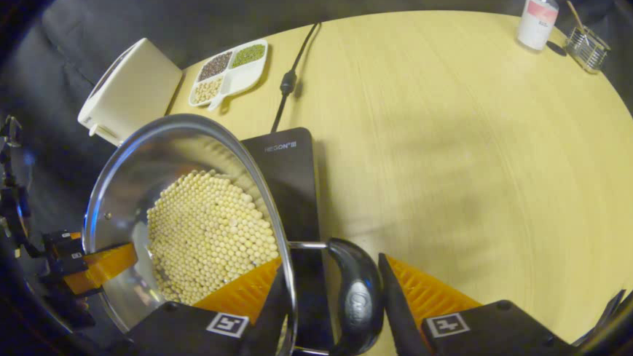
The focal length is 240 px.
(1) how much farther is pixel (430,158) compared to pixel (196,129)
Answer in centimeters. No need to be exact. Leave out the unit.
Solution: 7
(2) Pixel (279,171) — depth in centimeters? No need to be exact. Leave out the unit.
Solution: 21
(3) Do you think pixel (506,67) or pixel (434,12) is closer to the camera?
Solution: pixel (506,67)
